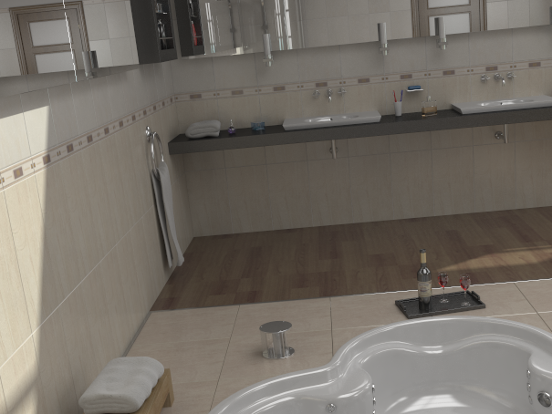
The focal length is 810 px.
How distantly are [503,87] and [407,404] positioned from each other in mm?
2852

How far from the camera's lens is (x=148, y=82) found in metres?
5.07

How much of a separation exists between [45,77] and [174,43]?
97.7 inches

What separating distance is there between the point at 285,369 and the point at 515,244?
2.18m

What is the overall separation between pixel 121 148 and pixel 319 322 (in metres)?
1.37

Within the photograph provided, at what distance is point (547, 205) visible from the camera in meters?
5.95

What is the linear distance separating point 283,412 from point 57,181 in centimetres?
131

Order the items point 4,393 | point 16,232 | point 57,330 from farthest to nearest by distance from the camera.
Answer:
point 57,330 → point 16,232 → point 4,393

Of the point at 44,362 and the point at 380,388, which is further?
the point at 380,388

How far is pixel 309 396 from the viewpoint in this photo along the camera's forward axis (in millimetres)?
3329

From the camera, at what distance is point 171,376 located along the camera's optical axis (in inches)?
140

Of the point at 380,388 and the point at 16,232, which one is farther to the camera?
the point at 380,388

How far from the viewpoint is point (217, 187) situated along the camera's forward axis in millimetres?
6049

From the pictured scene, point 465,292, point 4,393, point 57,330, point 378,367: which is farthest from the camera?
point 465,292

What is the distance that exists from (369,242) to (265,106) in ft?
4.19

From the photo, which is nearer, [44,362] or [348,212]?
[44,362]

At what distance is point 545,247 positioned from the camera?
4.92 m

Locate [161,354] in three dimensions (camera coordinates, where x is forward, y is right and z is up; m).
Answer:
(3.84, -0.54, -0.70)

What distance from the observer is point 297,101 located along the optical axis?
5.89 metres

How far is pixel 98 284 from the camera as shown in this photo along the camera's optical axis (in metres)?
3.61

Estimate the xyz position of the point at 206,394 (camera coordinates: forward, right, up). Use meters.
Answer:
(3.34, -0.29, -0.78)

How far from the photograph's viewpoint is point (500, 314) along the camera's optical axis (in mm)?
3885

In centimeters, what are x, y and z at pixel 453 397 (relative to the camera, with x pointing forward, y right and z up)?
(383, 86, -92)
